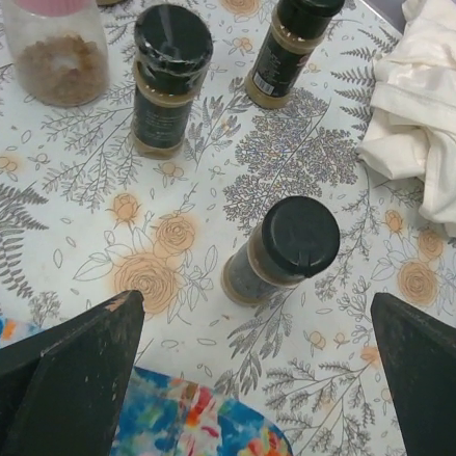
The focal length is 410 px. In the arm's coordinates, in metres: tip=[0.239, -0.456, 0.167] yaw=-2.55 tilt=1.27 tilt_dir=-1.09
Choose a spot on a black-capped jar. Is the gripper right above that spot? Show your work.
Black-capped jar: at (172, 38)
Going straight down, the gripper lands at: (192, 351)
Gap right in the picture: about -0.039 m
Gap up in the picture: about 0.141 m
Picture right, in the arm's axes = (cos(yaw), sin(yaw)) = (cos(-2.55), sin(-2.55)) = (-0.830, -0.558)
Picture up, in the arm's axes = (-sin(yaw), cos(yaw)) = (0.558, -0.830)
Move = gap right * picture right + gap up * picture up = -0.039 * (-0.830, -0.558) + 0.141 * (0.558, -0.830) = (0.111, -0.095) m
Target = tip + move = (0.239, -0.456) + (0.111, -0.095) = (0.350, -0.551) m
Distance to move = sqrt(0.111^2 + (-0.095)^2) = 0.146 m
Lined up (within 0.02 m)? 0.146 >= 0.02, so no
